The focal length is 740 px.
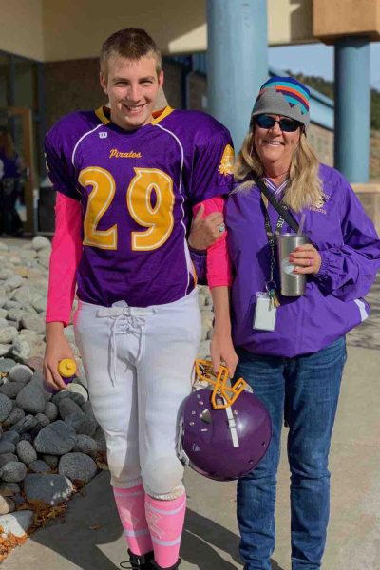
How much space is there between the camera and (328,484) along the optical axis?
9.35 feet

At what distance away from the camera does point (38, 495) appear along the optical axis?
3770mm

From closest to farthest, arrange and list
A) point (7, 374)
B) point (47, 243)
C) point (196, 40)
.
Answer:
point (7, 374)
point (47, 243)
point (196, 40)

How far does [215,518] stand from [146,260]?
158 cm

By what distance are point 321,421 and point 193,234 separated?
2.78 ft

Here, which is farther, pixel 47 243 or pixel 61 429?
pixel 47 243

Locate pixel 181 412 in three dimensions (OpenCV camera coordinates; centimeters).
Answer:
(-3, 46, 267)

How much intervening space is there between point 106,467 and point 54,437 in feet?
1.14

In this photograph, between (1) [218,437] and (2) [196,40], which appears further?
(2) [196,40]

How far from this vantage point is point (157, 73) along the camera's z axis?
262cm

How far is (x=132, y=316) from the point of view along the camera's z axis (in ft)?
8.64

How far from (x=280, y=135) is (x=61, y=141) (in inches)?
30.8

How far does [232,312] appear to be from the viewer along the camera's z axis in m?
2.82

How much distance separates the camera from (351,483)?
396 cm

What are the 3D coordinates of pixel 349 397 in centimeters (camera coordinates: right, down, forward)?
(113, 80, 527)

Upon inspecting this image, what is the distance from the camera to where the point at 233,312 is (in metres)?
2.81

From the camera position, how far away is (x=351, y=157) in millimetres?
11812

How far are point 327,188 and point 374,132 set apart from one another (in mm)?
45632

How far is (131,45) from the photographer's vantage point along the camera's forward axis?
8.25 ft

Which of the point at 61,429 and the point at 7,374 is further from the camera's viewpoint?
the point at 7,374

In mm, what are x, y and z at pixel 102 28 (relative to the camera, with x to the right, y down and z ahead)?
(-1683, -4921, 14250)

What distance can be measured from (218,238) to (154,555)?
124 cm

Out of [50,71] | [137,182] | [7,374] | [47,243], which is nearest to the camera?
[137,182]
